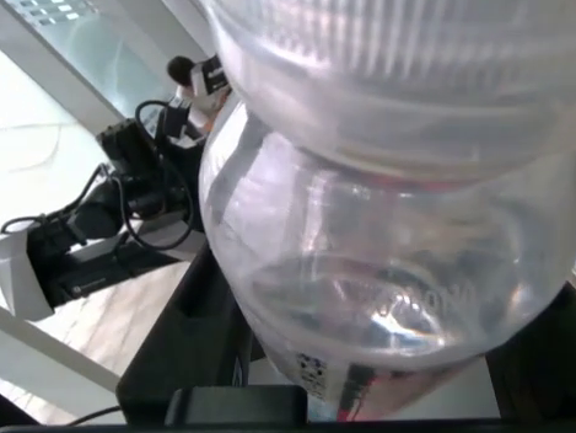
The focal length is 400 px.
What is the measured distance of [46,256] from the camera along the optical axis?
76.9 cm

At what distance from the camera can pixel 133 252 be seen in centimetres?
77.7

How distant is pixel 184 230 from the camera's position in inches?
29.60

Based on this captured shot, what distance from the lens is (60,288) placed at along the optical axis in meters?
0.783

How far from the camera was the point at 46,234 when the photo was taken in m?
0.766

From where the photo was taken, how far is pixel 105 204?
2.409 feet

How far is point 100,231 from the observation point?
0.750m

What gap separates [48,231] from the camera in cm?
76.6

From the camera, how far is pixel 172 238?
763 mm
